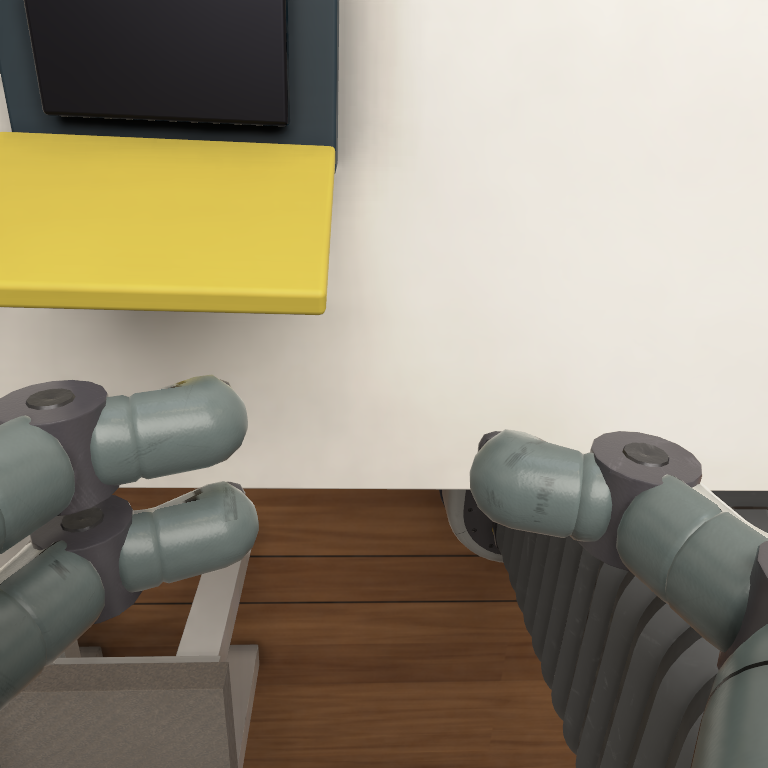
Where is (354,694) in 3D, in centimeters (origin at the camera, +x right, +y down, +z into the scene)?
(-7.8, 82.1, 157.4)

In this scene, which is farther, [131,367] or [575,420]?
[575,420]

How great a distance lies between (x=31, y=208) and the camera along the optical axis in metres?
0.186

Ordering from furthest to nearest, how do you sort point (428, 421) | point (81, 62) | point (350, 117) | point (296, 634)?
1. point (296, 634)
2. point (428, 421)
3. point (350, 117)
4. point (81, 62)

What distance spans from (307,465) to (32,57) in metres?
0.256

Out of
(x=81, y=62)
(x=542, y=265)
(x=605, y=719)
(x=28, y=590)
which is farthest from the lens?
(x=605, y=719)

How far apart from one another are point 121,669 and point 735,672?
1.057 m

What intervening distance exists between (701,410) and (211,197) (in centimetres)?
33.7

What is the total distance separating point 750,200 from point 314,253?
0.940ft

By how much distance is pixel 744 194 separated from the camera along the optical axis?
1.097ft

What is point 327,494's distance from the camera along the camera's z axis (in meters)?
1.309

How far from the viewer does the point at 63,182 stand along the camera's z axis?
20.4 centimetres

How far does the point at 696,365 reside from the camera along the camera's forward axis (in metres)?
0.377

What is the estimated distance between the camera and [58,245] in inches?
6.65

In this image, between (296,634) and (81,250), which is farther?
(296,634)

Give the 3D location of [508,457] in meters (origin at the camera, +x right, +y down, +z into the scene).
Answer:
(0.022, 0.013, 0.106)

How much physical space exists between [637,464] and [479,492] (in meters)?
0.027

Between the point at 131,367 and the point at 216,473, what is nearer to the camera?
the point at 131,367

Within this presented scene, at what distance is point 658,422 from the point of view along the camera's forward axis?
1.289 ft

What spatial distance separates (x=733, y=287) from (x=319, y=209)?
0.280 m

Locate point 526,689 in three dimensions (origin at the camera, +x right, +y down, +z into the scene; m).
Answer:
(0.384, 0.822, 1.602)

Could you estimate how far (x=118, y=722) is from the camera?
36.42 inches

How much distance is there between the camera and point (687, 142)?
0.321 metres
